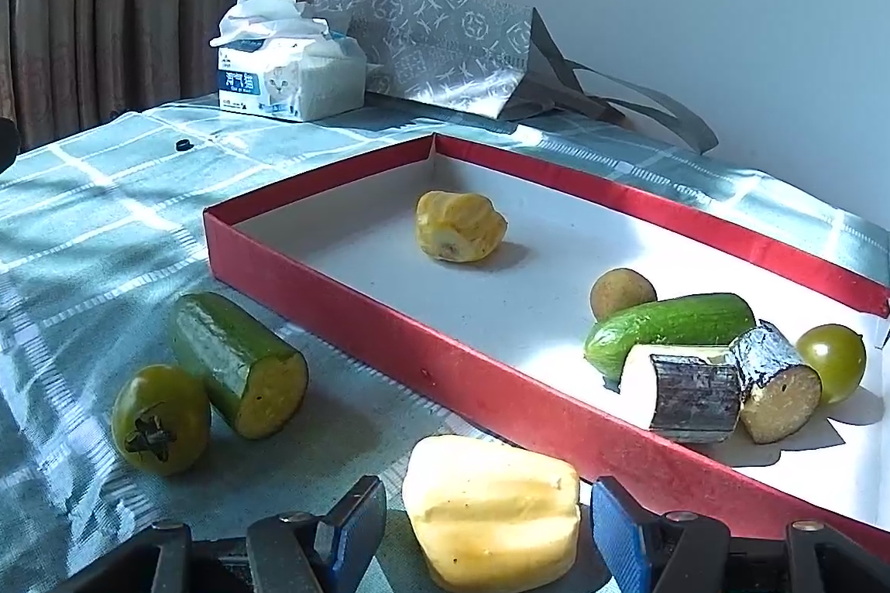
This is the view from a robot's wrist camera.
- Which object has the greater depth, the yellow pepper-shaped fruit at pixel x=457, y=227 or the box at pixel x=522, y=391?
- The yellow pepper-shaped fruit.
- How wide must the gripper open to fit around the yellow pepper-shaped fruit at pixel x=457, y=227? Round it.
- 0.05 meters.
